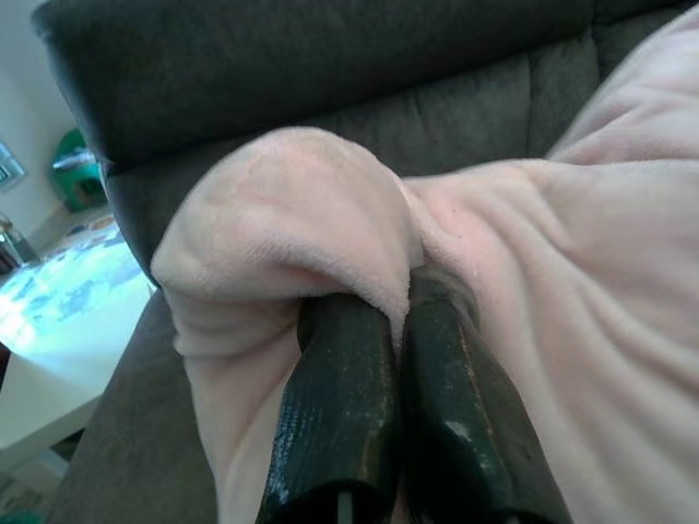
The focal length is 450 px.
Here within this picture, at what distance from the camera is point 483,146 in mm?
580

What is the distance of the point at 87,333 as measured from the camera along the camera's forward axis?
998mm

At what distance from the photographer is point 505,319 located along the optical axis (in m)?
0.099

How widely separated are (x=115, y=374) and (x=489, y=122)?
57.5cm

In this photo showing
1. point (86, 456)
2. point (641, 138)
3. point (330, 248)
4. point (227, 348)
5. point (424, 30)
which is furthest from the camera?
point (424, 30)

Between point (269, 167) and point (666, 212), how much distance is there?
92 mm

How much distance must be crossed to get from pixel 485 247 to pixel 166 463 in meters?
0.405

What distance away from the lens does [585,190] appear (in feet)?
0.379

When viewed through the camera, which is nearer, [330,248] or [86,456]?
[330,248]

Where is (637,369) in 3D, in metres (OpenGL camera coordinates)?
(0.060, -0.024, -0.092)

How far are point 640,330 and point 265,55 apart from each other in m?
0.517

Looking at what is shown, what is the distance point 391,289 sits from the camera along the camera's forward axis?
2.82 inches

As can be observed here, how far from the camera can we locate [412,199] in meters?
0.108

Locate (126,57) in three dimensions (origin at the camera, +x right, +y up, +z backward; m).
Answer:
(-0.264, 0.234, -0.513)

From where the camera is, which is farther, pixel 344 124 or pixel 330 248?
pixel 344 124

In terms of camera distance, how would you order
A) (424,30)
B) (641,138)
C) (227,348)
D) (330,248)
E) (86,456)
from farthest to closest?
1. (424,30)
2. (86,456)
3. (641,138)
4. (227,348)
5. (330,248)

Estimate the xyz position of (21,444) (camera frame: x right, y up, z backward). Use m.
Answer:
(-0.621, -0.352, -0.823)

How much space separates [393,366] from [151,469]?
0.424 metres

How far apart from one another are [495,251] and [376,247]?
0.151 ft

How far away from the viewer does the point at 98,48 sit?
0.513 m

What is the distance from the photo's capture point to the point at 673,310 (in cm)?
9.7

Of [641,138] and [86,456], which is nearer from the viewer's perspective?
[641,138]

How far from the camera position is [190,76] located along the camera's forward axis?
519 millimetres
